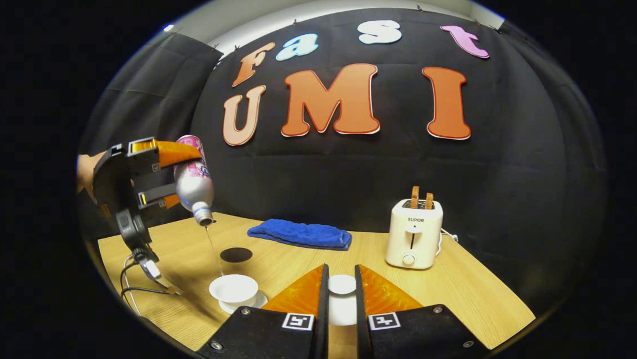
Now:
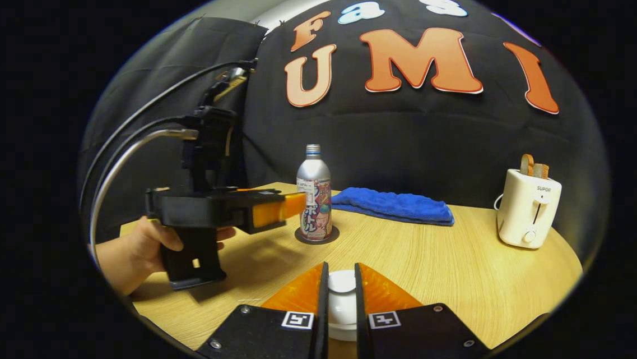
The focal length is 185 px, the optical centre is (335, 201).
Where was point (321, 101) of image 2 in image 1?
[248, 142]
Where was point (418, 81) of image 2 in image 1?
[323, 126]
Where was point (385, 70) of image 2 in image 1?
[298, 115]
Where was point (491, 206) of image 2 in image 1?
hidden
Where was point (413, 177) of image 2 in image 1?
[320, 209]
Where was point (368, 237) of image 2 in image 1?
[272, 261]
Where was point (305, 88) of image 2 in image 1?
[237, 128]
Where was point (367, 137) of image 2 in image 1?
[281, 175]
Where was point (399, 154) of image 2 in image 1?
[307, 190]
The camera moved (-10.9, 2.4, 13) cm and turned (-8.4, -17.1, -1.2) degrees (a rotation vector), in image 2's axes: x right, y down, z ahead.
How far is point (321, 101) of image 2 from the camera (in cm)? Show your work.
Same point in image 1: (248, 142)
Lens distortion: too large to triangulate
Depth by eye ~ 62.9 cm
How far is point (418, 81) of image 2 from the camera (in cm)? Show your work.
Same point in image 1: (323, 126)
Lens distortion: too large to triangulate
Depth by eye ~ 40.8 cm
